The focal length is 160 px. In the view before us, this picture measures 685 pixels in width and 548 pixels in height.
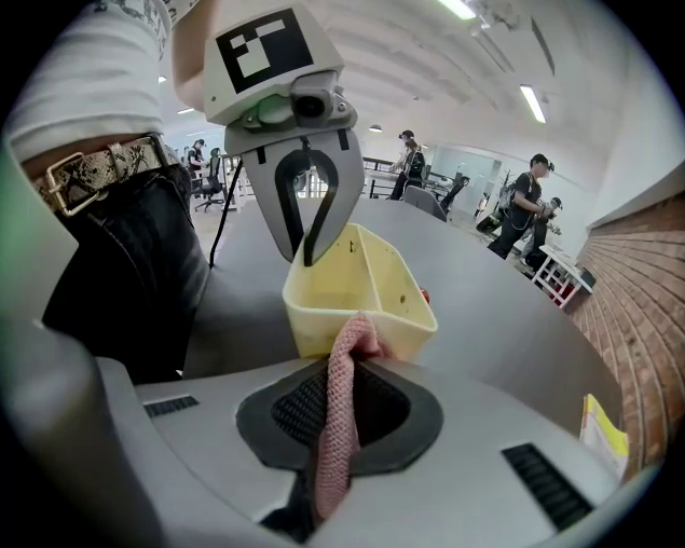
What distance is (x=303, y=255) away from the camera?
132 mm

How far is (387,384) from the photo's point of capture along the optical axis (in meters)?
0.067

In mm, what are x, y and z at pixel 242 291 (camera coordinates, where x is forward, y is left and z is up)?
(218, 148, -27)

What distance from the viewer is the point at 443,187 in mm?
3185

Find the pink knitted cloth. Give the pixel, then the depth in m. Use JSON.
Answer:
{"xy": [340, 396], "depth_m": 0.078}

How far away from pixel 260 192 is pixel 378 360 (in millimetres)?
148

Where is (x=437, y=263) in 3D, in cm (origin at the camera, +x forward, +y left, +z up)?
(33.9, -21.7, 2.3)

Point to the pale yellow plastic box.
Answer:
[362,279]

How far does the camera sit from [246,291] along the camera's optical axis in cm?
21.9

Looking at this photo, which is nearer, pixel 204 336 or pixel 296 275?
pixel 296 275

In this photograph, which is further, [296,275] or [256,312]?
[256,312]

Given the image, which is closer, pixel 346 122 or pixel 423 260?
pixel 346 122

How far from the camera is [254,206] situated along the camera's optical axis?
1.734ft

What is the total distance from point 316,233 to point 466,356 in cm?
23.2

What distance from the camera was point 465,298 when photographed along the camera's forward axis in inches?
10.03

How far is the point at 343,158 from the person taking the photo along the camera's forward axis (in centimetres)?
10.7

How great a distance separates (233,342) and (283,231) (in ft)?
0.458

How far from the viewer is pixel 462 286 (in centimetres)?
28.3

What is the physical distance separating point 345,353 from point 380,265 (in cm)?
12.1
